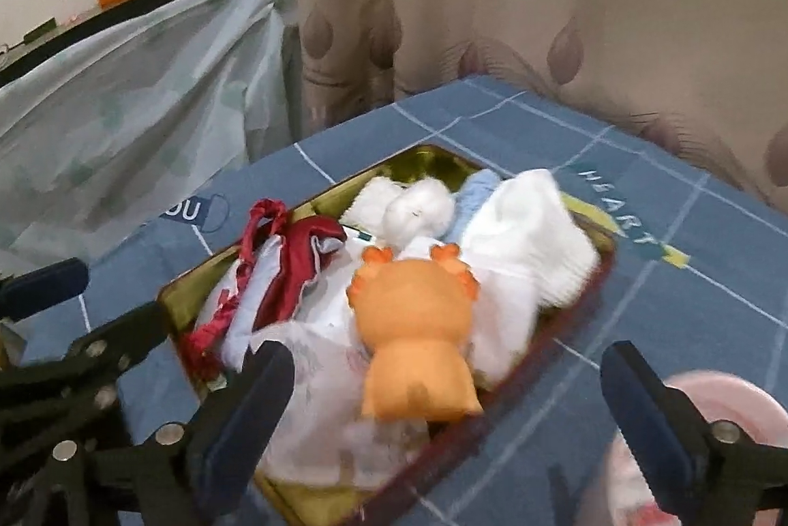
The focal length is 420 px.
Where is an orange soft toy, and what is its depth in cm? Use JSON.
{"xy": [416, 333], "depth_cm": 16.4}
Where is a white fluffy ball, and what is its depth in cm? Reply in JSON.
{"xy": [419, 207], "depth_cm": 24.1}
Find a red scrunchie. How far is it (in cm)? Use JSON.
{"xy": [208, 333], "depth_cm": 19.5}
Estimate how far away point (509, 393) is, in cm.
19.6
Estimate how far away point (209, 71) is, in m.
0.61
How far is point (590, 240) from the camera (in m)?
0.25
